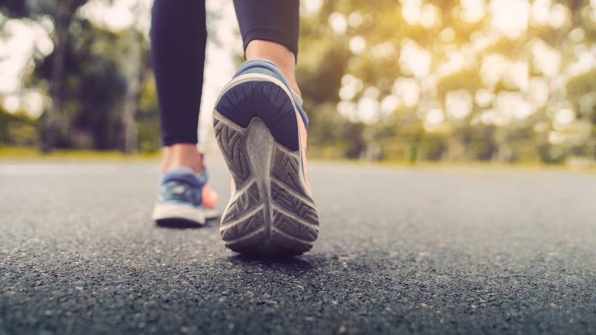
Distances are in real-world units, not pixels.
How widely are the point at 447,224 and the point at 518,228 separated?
10.2 inches

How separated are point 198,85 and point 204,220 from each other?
0.42m

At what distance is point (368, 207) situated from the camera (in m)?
2.11

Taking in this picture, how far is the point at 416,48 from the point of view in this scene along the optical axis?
15.8 m

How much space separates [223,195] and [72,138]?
11.0 metres

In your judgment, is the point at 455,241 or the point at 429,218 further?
the point at 429,218

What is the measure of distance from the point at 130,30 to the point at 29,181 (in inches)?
375

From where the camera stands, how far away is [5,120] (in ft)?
33.8

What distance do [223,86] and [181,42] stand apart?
1.77 feet

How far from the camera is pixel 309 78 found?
17000mm

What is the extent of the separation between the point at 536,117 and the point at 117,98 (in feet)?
45.7

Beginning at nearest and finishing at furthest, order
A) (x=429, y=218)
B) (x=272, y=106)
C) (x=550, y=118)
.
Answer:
(x=272, y=106) → (x=429, y=218) → (x=550, y=118)

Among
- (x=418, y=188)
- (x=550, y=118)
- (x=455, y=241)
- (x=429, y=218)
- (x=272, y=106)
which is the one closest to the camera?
(x=272, y=106)

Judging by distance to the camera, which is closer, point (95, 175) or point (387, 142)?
point (95, 175)

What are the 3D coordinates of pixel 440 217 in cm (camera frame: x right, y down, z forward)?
(62, 22, 183)

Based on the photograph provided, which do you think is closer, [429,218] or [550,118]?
[429,218]

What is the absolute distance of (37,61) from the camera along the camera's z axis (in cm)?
1095

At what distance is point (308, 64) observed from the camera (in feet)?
54.9

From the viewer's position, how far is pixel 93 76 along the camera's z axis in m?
11.9

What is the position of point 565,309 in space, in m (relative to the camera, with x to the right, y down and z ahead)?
(0.41, 0.22, 0.64)

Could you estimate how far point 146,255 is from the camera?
35.2 inches

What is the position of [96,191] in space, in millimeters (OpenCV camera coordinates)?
(-1139, 138, 2385)

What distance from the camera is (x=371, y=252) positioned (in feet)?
3.42
